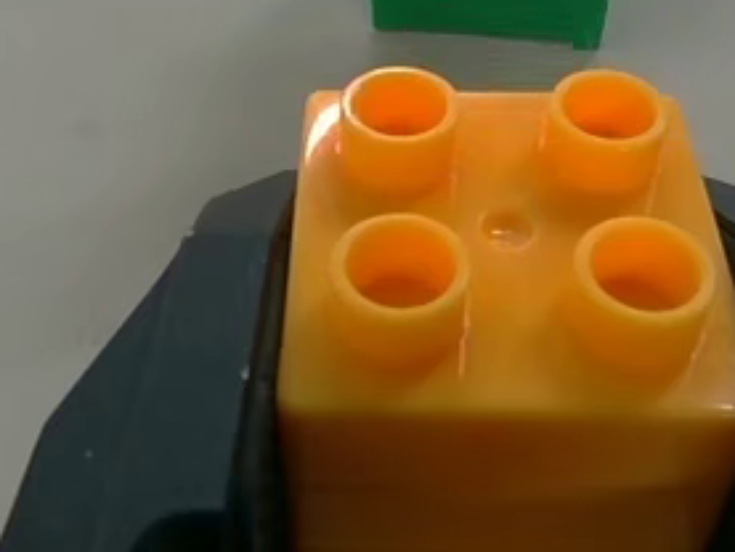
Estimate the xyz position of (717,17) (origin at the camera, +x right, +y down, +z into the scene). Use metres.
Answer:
(0.049, -0.036, 0.141)

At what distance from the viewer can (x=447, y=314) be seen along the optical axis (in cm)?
6.7

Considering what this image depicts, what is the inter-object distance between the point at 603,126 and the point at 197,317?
34 millimetres

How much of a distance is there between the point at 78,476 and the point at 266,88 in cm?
8.5

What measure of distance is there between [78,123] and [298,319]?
0.075 metres

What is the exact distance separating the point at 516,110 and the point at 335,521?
3.5 centimetres

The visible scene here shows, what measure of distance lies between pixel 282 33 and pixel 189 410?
90mm

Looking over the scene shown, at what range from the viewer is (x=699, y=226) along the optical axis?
75 millimetres

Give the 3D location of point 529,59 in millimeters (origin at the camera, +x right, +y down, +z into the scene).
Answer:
(22, -30, 140)

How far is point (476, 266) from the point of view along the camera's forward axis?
0.244ft

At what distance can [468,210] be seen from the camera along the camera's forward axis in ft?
0.254

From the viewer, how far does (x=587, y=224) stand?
76mm

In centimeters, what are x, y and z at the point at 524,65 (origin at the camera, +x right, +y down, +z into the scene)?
(2.1, -2.9, 14.0)

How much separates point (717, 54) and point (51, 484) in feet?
0.356

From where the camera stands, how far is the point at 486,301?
2.85 inches

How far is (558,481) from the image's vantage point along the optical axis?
0.072m

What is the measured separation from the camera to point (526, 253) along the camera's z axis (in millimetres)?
75

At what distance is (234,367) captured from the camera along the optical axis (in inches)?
2.61
